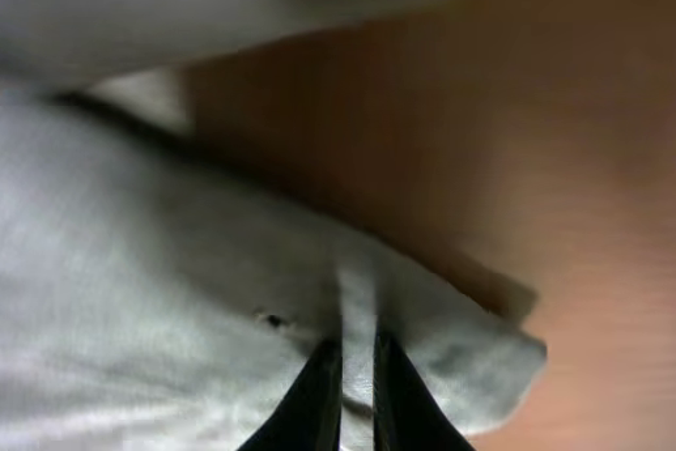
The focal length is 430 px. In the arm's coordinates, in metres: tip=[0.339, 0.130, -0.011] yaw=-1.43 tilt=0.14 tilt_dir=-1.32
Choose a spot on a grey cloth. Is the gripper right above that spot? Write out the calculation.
Grey cloth: at (141, 281)
Where the gripper would land: (356, 359)
Error right in the image ≈ -0.044 m
Error up in the image ≈ 0.021 m
Image right, in the arm's axes = (cos(yaw), sin(yaw)) = (cos(-1.43), sin(-1.43)) = (0.140, -0.990)
Image up, in the arm's axes = (-sin(yaw), cos(yaw)) = (0.990, 0.140)
Move = error right × image right + error up × image up = -0.044 × (0.140, -0.990) + 0.021 × (0.990, 0.140) = (0.015, 0.046) m
New position = tip + move = (0.339, 0.130) + (0.015, 0.046) = (0.354, 0.176) m
Distance to move = √(0.015² + 0.046²) = 0.048 m
Lined up (within 0.02 m)? 0.048 ≥ 0.02, so no
